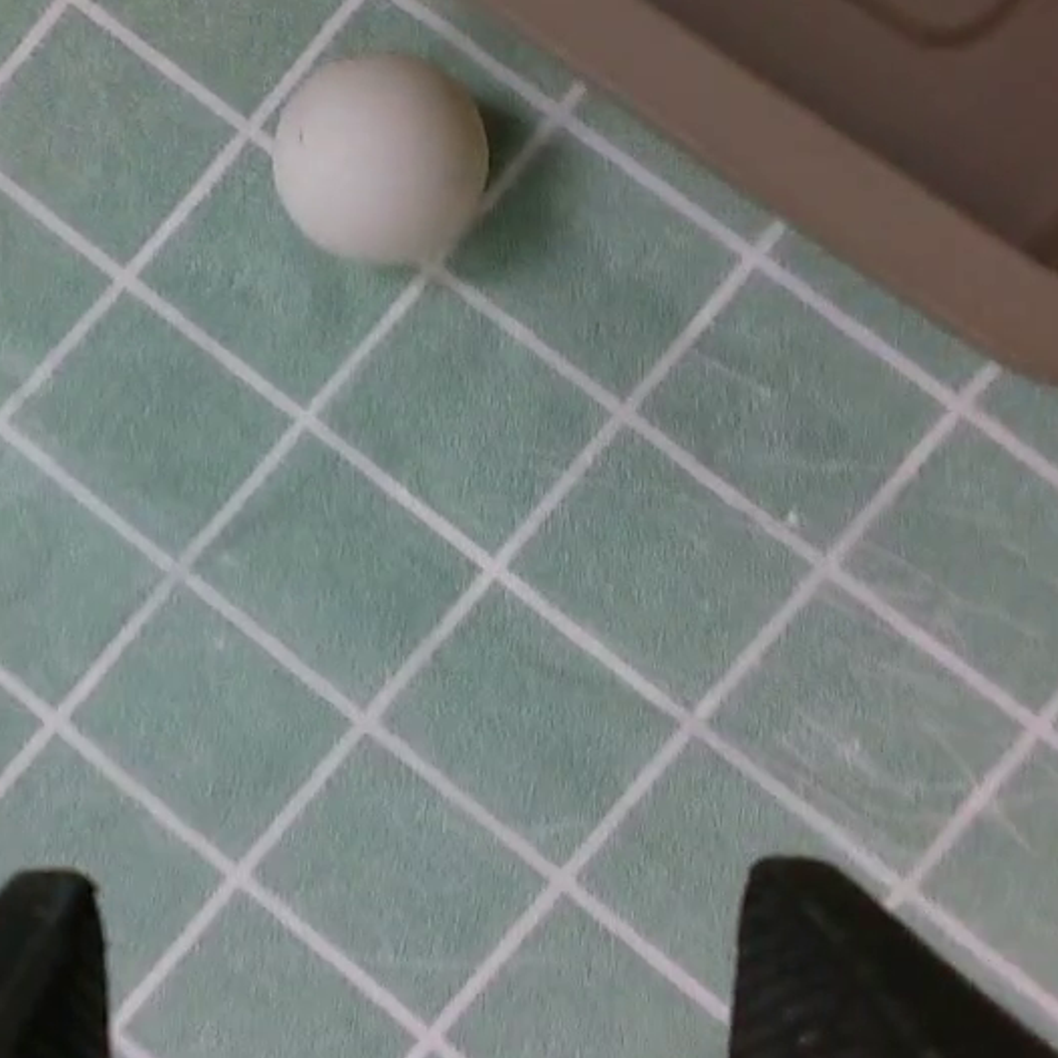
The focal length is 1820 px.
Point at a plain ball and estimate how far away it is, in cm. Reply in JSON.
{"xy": [379, 129], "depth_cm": 32.2}
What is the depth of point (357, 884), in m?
0.349
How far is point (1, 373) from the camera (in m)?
0.367
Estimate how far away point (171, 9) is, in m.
0.369
